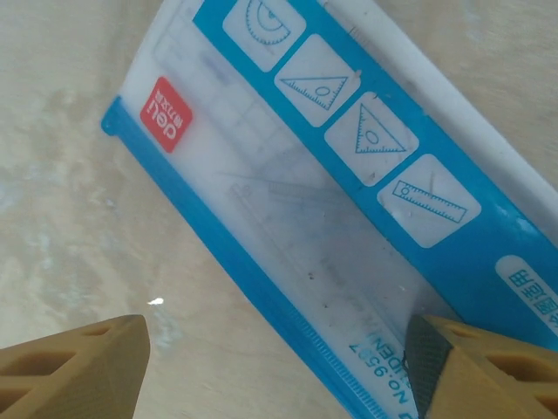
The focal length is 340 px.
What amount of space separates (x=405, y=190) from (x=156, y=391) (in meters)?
0.130

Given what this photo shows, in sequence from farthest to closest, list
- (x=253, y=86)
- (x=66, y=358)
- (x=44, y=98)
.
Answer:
(x=44, y=98) > (x=253, y=86) > (x=66, y=358)

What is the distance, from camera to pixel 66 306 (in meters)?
0.154

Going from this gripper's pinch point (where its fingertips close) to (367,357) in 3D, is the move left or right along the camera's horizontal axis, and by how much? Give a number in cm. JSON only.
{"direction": "right", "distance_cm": 2.5}

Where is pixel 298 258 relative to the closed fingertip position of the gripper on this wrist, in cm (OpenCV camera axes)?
(0.6, -1.9, 0.5)

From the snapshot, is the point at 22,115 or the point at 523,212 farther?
the point at 22,115

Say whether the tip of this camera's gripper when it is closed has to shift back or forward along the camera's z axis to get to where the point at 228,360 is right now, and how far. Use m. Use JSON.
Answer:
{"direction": "forward", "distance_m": 0.032}

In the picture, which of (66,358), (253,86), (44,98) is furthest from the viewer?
(44,98)

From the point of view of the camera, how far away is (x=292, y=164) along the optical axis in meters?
0.095

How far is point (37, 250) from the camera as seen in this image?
0.153 metres

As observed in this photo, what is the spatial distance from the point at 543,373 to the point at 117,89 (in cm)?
13.9

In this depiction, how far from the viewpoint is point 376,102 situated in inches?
3.24

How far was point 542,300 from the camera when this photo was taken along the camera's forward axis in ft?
0.254

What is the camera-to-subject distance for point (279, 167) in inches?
3.79

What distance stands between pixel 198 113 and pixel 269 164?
0.087ft

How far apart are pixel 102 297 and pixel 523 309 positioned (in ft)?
0.480

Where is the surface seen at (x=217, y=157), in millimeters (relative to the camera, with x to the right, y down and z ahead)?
(-18, -15, 102)

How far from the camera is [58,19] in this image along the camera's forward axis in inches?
4.77

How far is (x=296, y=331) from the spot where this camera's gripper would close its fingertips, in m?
0.012

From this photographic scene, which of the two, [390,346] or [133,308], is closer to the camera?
[390,346]

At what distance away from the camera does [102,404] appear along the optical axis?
0.072 meters

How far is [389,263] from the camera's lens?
0.293 ft

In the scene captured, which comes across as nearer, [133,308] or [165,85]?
[165,85]

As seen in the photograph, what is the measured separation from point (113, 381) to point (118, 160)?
3.03 inches

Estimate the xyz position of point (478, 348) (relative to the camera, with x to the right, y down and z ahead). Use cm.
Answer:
(4.2, 3.0, 7.2)

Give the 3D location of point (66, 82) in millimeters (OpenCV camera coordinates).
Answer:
(-78, -46, 126)

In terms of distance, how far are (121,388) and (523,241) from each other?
99 mm
